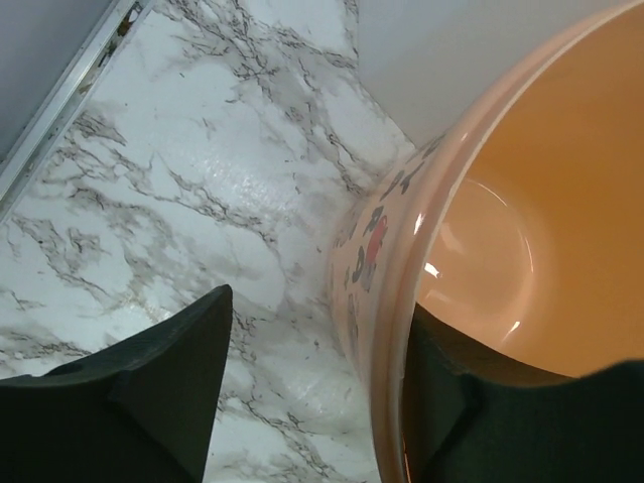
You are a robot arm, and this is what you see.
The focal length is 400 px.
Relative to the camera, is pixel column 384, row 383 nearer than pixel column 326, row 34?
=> Yes
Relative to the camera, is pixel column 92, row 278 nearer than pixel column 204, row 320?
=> No
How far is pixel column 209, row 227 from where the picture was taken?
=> Approx. 0.328 meters
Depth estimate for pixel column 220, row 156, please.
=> Approx. 0.328 meters
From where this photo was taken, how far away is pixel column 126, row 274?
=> Approx. 0.318 meters
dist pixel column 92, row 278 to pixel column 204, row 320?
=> Approx. 0.254 meters
